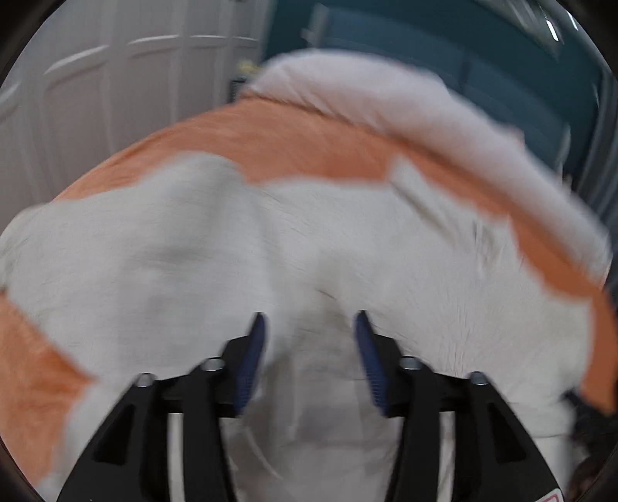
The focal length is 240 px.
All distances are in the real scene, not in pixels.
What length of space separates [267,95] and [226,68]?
2.888 feet

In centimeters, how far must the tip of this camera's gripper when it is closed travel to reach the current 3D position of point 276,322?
2.4

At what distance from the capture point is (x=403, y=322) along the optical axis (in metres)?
0.147

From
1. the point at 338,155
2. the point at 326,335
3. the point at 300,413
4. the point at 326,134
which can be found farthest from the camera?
the point at 326,134

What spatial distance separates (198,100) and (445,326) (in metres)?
1.461

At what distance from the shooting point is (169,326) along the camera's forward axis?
11.9 cm

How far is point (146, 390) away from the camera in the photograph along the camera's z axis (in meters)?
0.054

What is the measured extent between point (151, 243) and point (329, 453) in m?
0.163

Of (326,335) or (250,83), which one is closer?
(326,335)

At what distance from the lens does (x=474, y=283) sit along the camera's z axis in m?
0.182

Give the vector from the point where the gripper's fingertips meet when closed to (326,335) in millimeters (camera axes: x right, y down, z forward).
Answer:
(9, 10, 7)

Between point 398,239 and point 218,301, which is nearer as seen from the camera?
point 218,301

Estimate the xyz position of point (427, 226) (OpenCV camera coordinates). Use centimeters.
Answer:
(11.5, -3.3, 21.4)

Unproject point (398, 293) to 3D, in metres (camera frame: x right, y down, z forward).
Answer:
(0.062, 0.024, 0.161)

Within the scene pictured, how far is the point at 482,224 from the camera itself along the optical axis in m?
0.258

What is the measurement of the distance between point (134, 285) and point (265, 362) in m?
0.095

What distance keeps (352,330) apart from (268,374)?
5.7cm

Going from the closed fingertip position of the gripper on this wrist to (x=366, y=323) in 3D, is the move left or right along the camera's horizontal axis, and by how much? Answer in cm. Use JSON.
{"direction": "right", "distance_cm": 2.4}

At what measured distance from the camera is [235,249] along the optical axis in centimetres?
16.3

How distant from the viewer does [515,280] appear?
0.642ft

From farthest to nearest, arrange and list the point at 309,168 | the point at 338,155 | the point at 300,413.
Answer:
the point at 338,155 → the point at 309,168 → the point at 300,413

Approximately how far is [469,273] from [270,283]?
0.179 metres

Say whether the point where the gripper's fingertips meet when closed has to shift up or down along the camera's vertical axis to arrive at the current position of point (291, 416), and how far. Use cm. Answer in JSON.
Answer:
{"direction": "down", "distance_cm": 4.6}

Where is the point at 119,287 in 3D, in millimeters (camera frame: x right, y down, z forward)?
(-122, 17, 115)

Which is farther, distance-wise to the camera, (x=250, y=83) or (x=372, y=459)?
(x=250, y=83)

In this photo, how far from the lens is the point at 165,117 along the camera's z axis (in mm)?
857

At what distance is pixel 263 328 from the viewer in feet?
0.336
